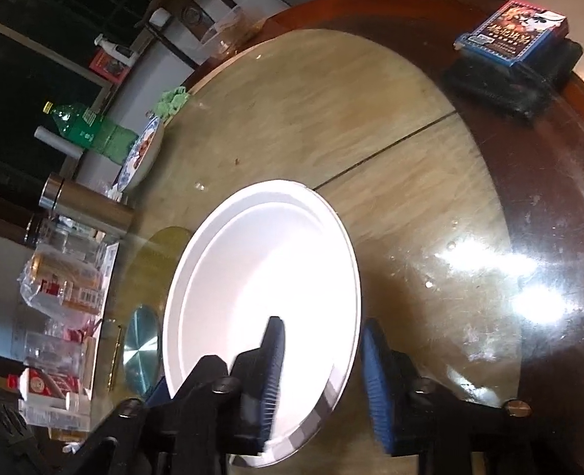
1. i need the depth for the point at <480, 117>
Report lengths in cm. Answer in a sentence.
The point at <480, 117> is at a depth of 18.3 cm.
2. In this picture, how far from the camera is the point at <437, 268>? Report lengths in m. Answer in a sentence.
From the lens, the point at <437, 268> is about 0.174 m away.
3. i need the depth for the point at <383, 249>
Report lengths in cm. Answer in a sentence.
The point at <383, 249> lies at roughly 20.3 cm from the camera.
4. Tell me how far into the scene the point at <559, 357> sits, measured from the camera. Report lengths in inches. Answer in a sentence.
The estimated depth of the point at <559, 357> from the camera is 4.3 in.
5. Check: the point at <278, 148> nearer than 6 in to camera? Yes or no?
No
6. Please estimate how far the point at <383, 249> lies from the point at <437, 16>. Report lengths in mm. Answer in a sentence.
Measured in 3D, the distance from the point at <383, 249> to the point at <437, 16> is 258 mm.
